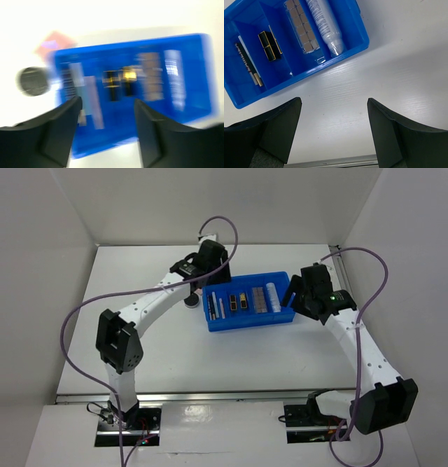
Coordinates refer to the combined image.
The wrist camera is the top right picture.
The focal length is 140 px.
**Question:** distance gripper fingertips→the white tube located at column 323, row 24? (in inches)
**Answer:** 7 inches

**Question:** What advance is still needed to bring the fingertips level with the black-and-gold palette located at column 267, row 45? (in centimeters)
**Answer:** 21 centimeters

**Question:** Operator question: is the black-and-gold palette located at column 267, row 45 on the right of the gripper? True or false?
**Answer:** False

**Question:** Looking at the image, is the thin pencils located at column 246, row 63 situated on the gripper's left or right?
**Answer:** Left

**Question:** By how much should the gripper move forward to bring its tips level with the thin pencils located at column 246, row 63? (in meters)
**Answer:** 0.20 meters

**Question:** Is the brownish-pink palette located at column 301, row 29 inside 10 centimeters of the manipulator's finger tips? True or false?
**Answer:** False

